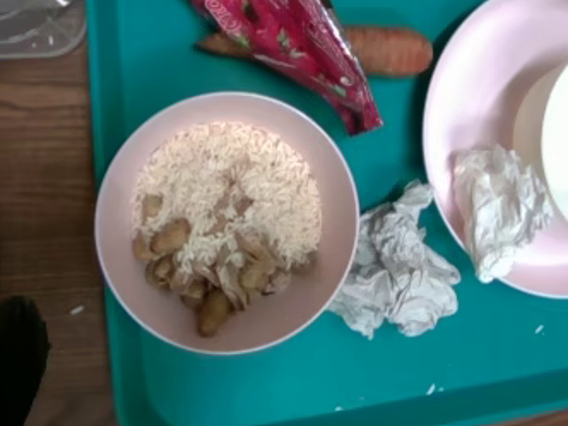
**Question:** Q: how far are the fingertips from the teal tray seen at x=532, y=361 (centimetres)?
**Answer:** Approximately 29.4 cm.

